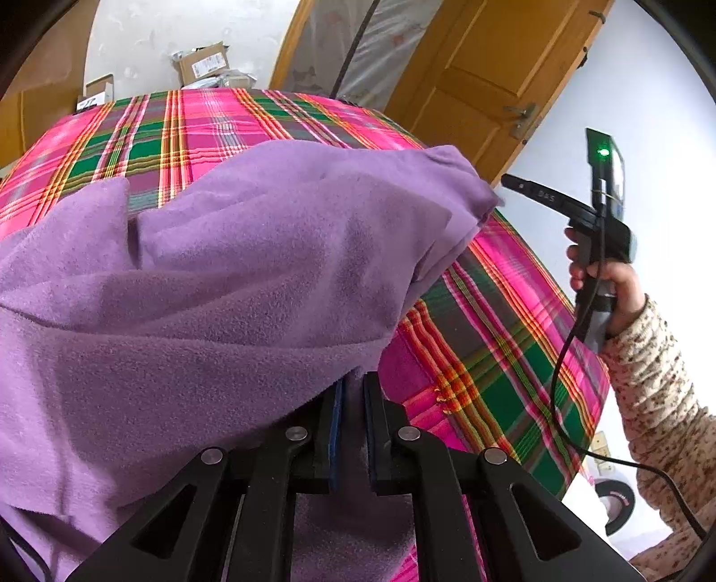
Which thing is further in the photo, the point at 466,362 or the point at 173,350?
the point at 466,362

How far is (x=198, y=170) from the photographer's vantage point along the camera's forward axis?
7.61 inches

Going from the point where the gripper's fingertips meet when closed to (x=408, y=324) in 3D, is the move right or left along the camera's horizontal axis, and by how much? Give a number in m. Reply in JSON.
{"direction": "right", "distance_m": 0.033}

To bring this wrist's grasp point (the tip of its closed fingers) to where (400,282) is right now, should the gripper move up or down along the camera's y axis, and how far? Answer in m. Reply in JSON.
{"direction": "up", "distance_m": 0.047}

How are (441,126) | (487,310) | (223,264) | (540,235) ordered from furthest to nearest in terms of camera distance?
(441,126) → (540,235) → (487,310) → (223,264)

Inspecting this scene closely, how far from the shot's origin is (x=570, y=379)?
0.707 feet

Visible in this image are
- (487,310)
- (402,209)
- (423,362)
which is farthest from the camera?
(487,310)

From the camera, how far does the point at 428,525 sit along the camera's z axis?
0.042 meters

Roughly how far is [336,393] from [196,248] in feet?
0.272

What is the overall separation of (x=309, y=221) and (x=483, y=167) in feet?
3.930

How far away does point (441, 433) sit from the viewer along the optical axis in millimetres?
138

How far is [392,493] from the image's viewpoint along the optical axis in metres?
0.063

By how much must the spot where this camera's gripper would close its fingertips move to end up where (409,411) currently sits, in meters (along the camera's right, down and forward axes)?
(0.028, 0.021, 0.009)

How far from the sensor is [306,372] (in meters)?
0.090

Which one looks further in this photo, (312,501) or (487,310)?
(487,310)

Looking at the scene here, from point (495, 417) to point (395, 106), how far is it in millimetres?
1872

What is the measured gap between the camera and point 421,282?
19.0 centimetres

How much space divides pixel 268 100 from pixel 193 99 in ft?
0.455

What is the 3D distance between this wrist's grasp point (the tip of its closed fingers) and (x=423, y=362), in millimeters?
51

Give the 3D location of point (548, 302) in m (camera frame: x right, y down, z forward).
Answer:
(0.240, -0.007, 0.286)

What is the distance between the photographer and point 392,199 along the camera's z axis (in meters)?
0.132

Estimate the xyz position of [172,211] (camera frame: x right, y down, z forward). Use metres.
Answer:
(-0.098, -0.051, 0.117)

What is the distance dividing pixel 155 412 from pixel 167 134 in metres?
0.316

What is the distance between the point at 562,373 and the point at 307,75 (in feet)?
5.775

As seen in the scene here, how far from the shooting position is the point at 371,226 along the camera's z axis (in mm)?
121

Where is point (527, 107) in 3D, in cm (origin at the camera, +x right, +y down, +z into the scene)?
(67.5, -79.4, 71.4)
